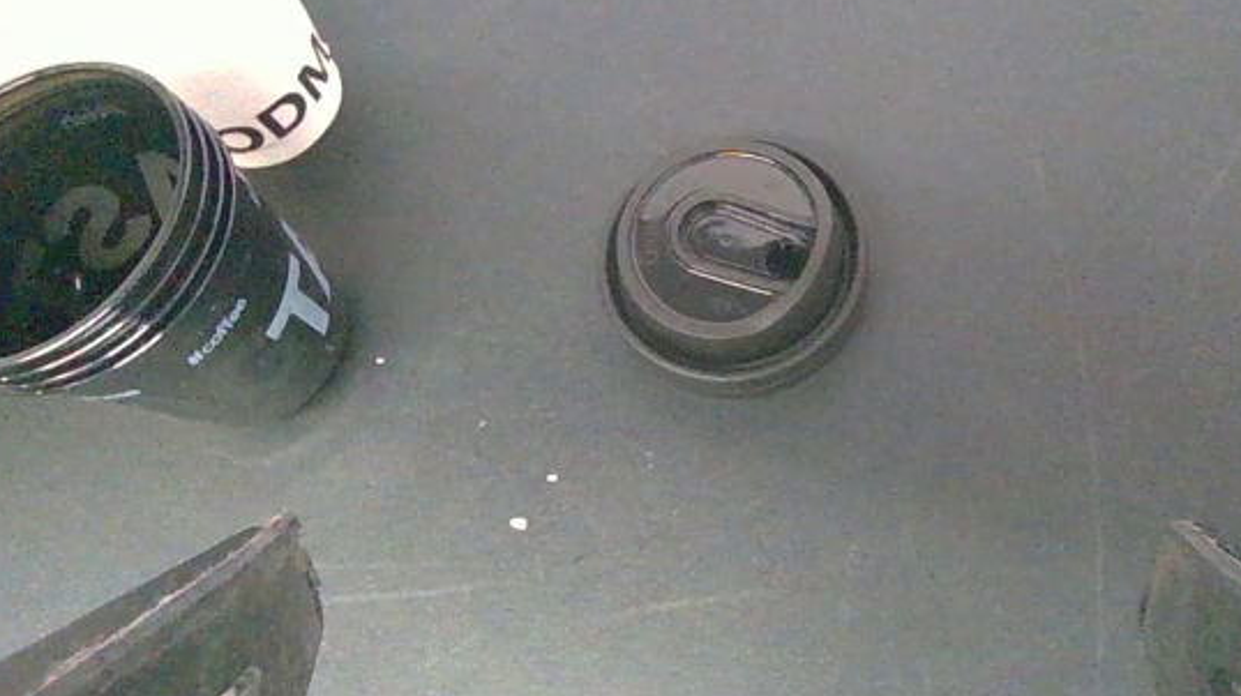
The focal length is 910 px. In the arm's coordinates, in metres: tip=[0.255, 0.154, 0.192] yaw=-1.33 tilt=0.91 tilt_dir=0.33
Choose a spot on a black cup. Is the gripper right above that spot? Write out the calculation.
Black cup: at (141, 280)
Going straight down, the gripper lands at: (797, 651)
Error right in the image ≈ -0.148 m
Error up in the image ≈ 0.077 m
Image right, in the arm's axes = (cos(yaw), sin(yaw)) = (cos(-1.33), sin(-1.33)) = (0.238, -0.971)
Image up, in the arm's axes = (-sin(yaw), cos(yaw)) = (0.971, 0.238)
Move = error right × image right + error up × image up = -0.148 × (0.238, -0.971) + 0.077 × (0.971, 0.238) = (0.040, 0.162) m
Goal = tip + move = (0.255, 0.154) + (0.040, 0.162) = (0.295, 0.316) m
Distance to move = √(0.040² + 0.162²) = 0.167 m
Lined up (within 0.02 m)? 0.167 ≥ 0.02, so no
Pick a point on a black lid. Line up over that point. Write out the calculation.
Black lid: at (736, 256)
Going straight down, the gripper lands at: (797, 651)
Error right in the image ≈ -0.013 m
Error up in the image ≈ 0.113 m
Image right, in the arm's axes = (cos(yaw), sin(yaw)) = (cos(-1.33), sin(-1.33)) = (0.238, -0.971)
Image up, in the arm's axes = (-sin(yaw), cos(yaw)) = (0.971, 0.238)
Move = error right × image right + error up × image up = -0.013 × (0.238, -0.971) + 0.113 × (0.971, 0.238) = (0.107, 0.040) m
Goal = tip + move = (0.255, 0.154) + (0.107, 0.040) = (0.362, 0.194) m
Distance to move = √(0.107² + 0.040²) = 0.114 m
Already lined up (within 0.02 m)? 0.114 ≥ 0.02, so no
